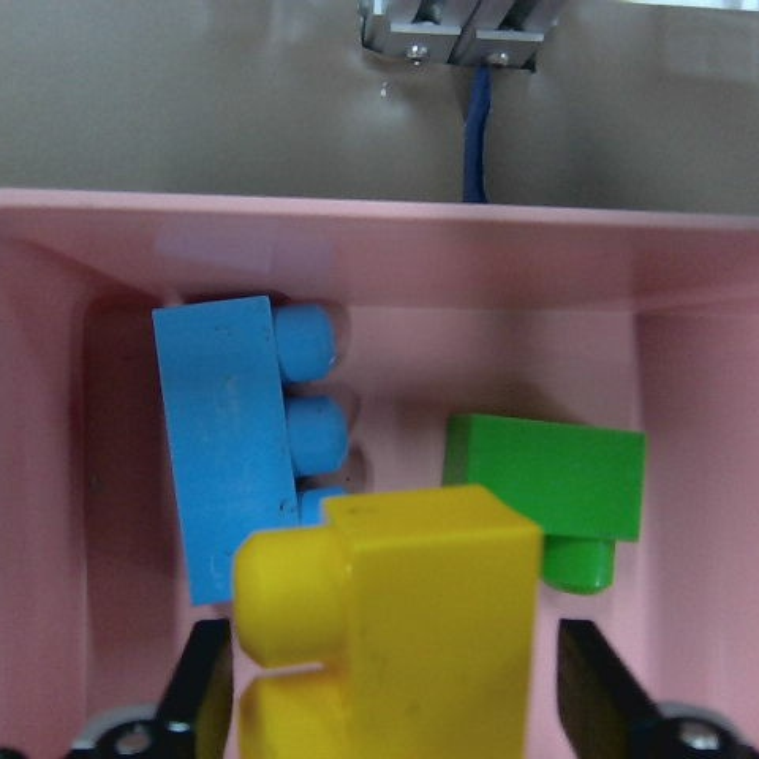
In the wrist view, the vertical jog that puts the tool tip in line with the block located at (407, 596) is two centimetres up.
